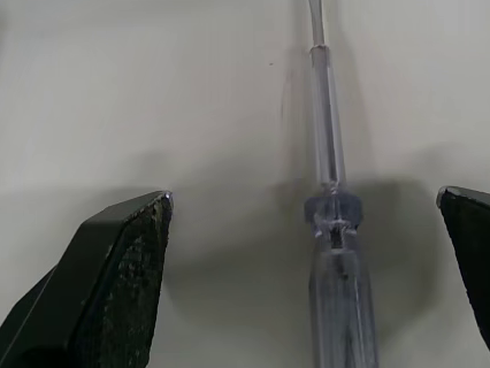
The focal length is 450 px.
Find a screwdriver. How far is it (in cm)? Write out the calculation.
Location: (329, 229)
Opposite edges: (304, 206), (362, 202)
Apparent span = √((362 - 304)² + (206 - 202)²) = 58 px
Real span ≈ 1.3 cm
Depth = focal length · real span / apparent span = 450 · 1.3 / 58 = 10.1 cm
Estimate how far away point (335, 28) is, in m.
0.122
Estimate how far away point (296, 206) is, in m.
0.106
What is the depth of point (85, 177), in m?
0.111
